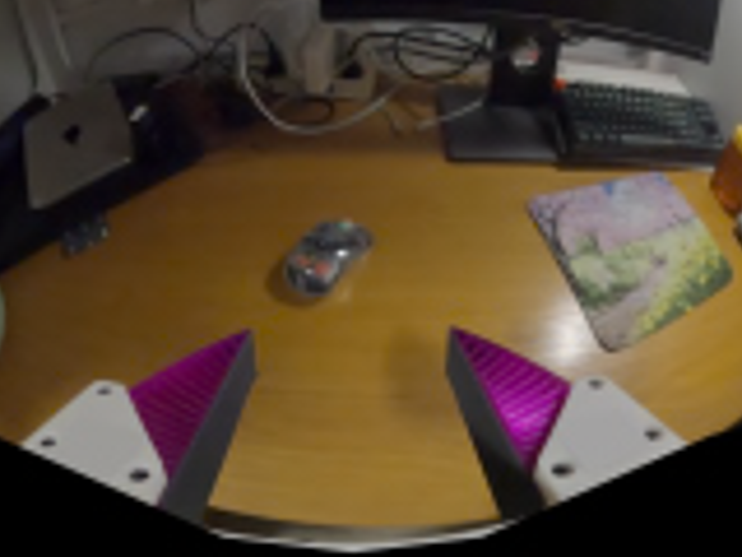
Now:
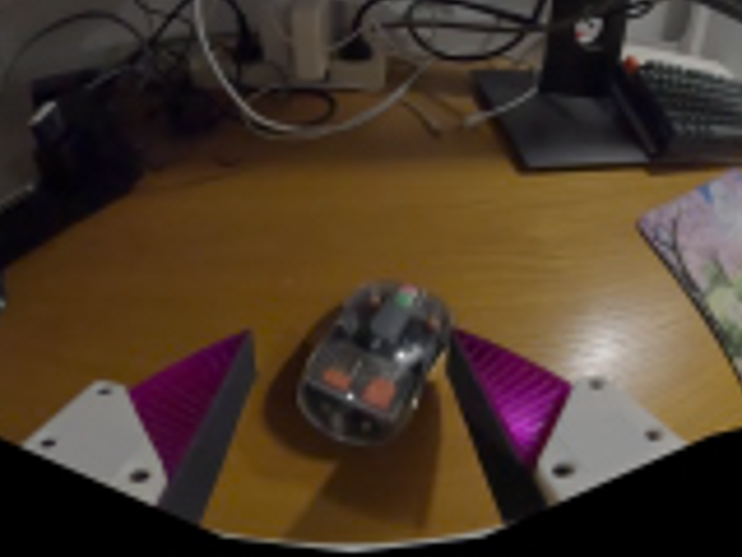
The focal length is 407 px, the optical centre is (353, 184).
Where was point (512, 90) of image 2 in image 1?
[462, 101]
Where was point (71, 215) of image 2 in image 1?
[156, 179]
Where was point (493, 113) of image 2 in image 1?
[445, 118]
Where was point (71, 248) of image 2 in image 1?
[156, 199]
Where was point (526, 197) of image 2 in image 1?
[446, 179]
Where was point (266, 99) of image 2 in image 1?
[286, 106]
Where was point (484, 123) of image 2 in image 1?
[436, 125]
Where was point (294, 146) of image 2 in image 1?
[303, 139]
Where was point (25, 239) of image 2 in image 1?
[123, 193]
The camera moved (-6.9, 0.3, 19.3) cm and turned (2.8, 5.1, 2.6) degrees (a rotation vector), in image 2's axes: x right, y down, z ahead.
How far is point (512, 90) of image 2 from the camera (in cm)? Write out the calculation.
In image 1: (462, 101)
Lens distortion: too large to triangulate
Estimated depth ≈ 42.4 cm
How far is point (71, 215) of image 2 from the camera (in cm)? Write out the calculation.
In image 1: (156, 179)
Lens distortion: too large to triangulate
Estimated depth ≈ 28.2 cm
